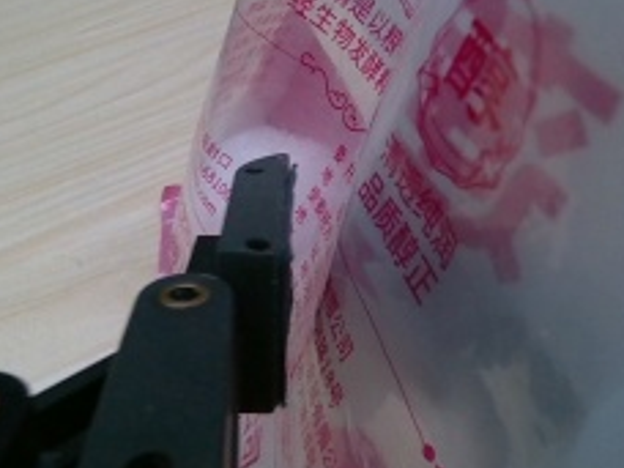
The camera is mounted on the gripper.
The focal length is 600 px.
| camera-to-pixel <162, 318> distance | 70 mm |
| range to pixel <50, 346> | 187 mm |
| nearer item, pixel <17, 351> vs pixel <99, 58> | Pixel <17, 351> |
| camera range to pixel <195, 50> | 291 mm |
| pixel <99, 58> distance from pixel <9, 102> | 48 mm |
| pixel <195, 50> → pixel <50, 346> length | 166 mm |
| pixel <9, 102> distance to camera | 272 mm |
